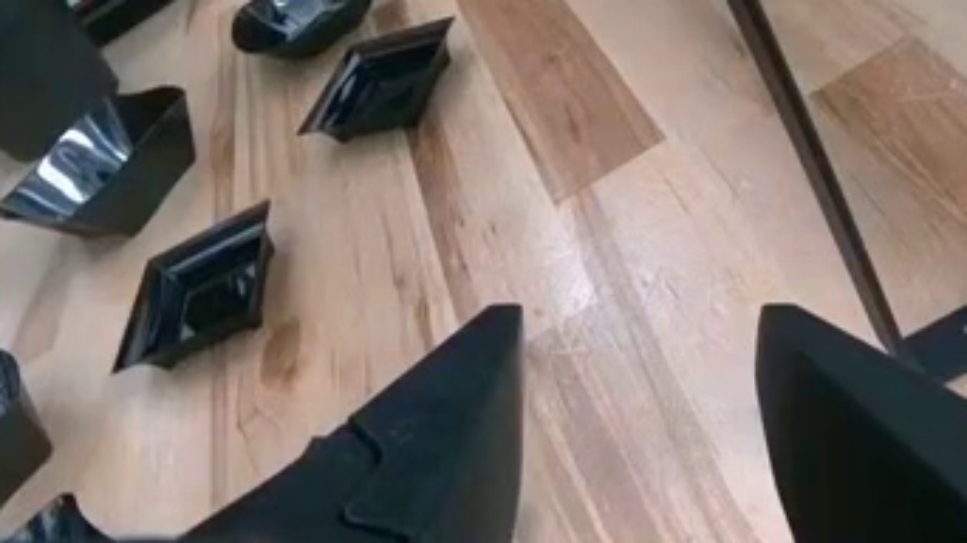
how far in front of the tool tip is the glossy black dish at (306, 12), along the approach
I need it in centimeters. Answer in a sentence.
Moving straight along its axis, the tool tip reaches the level of the glossy black dish at (306, 12) after 39.2 centimeters.
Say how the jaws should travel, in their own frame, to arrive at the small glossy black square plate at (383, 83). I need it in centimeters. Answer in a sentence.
In the end effector's frame, the offset from the fingertips to the small glossy black square plate at (383, 83) is 9.1 centimeters to the left, 4.5 centimeters down and 29.7 centimeters forward.
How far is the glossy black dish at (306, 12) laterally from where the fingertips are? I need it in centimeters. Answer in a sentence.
Measured sideways from the fingers, the position of the glossy black dish at (306, 12) is 14.9 centimeters to the left.
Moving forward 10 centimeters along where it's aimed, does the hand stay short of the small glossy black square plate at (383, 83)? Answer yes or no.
Yes.
